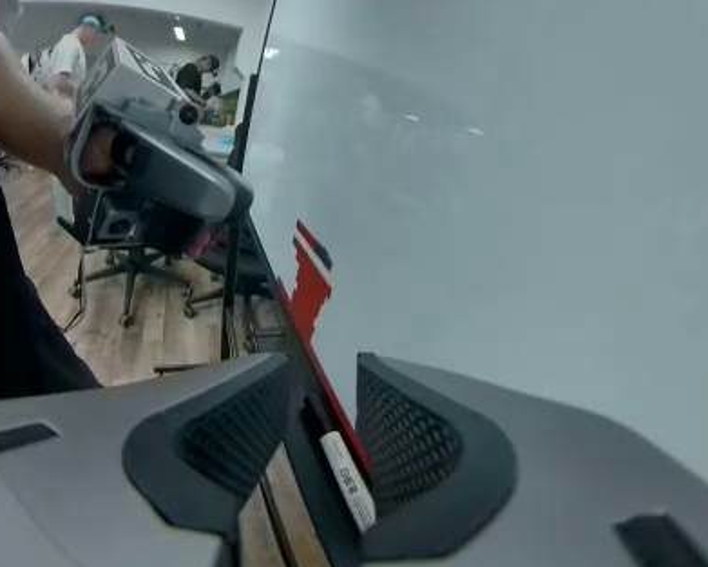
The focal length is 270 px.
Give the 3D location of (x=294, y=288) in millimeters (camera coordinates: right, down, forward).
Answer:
(-66, 7, 304)

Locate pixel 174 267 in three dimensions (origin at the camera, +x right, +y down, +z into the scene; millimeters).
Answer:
(-1138, -65, 1546)

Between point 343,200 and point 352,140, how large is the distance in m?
0.049

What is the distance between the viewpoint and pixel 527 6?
0.239 feet

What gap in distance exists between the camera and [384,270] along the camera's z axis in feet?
0.578

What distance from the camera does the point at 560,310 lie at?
0.093 metres

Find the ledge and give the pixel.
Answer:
(310,482)

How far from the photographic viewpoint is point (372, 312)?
189 millimetres

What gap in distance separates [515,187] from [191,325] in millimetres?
1481

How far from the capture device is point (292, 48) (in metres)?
0.323

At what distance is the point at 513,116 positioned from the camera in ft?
0.313

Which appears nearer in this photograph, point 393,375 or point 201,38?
point 393,375

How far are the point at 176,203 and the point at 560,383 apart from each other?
0.194m

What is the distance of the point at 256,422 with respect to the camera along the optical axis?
9.7cm

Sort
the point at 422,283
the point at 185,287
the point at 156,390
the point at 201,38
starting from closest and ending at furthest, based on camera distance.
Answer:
the point at 156,390 < the point at 422,283 < the point at 185,287 < the point at 201,38

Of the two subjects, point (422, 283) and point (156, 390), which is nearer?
point (156, 390)

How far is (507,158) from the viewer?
102mm

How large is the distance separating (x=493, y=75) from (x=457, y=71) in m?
0.024
